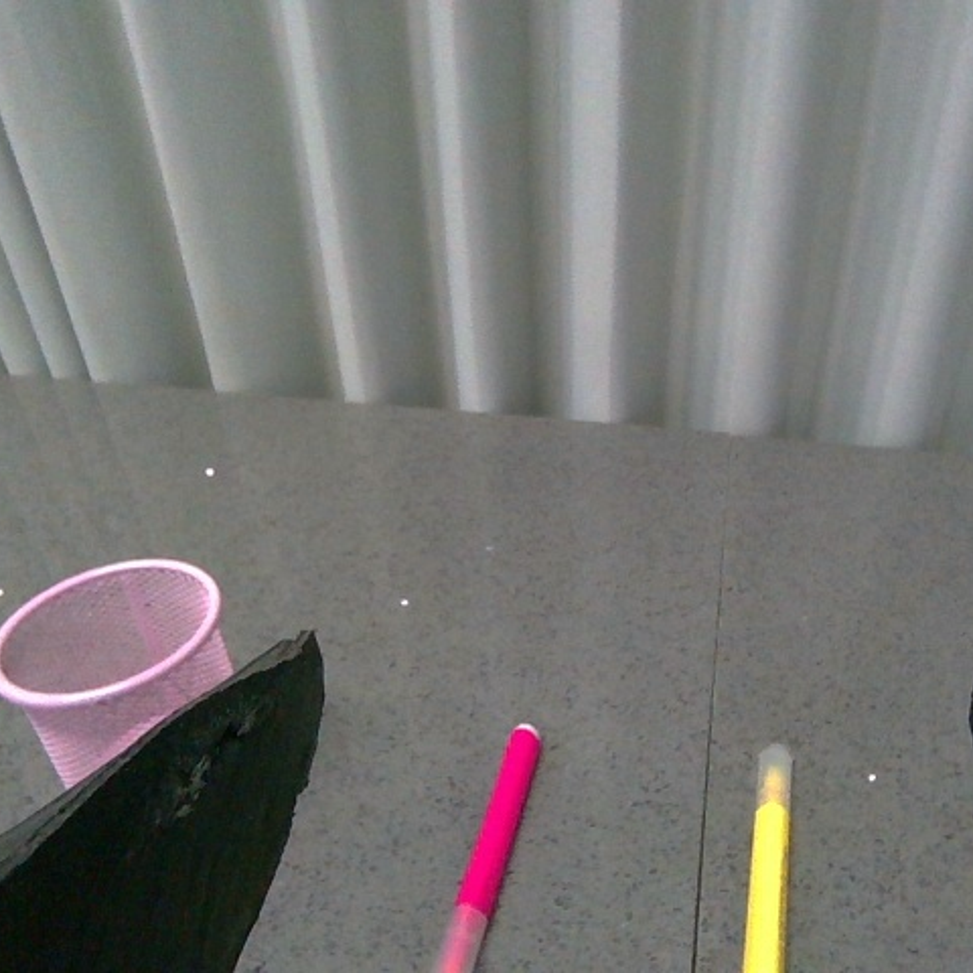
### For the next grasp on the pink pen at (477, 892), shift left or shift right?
Left

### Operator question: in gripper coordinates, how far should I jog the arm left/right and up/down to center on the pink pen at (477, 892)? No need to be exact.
Left: 5 cm, down: 23 cm

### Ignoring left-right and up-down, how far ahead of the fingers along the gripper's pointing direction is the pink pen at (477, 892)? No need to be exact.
12 cm

